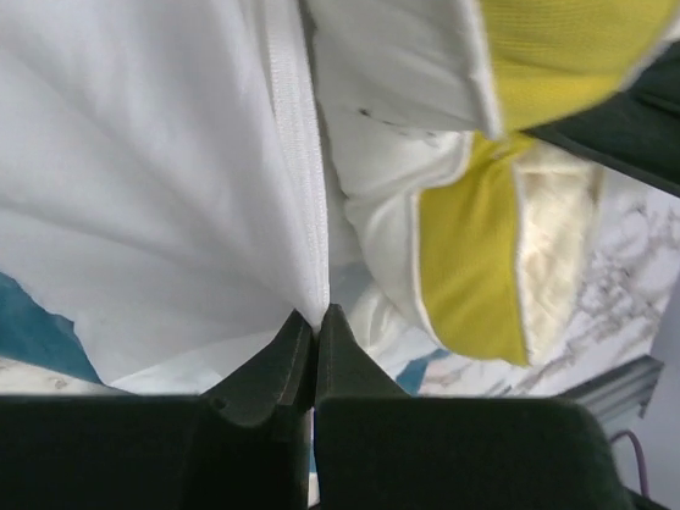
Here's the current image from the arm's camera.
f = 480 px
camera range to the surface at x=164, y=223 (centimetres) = 16
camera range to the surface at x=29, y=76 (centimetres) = 15
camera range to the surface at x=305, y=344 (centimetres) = 11
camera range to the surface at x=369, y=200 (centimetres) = 18
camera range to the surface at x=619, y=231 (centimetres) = 46
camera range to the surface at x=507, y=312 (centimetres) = 18
